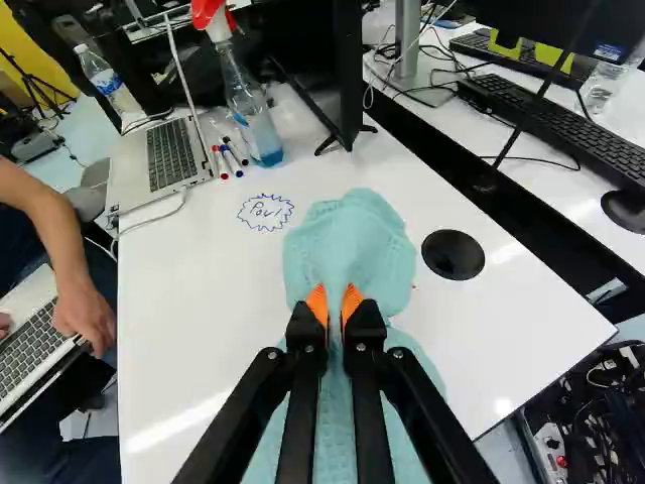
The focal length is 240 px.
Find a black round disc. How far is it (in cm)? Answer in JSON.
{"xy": [452, 254], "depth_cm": 36.3}
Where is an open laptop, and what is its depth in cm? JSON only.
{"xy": [166, 155], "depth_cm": 57.2}
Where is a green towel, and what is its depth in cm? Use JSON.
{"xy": [348, 242], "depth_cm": 20.2}
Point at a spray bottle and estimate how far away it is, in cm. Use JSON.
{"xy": [252, 111], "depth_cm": 43.4}
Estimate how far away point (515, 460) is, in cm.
76.6
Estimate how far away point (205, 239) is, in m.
0.437
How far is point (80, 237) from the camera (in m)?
0.566
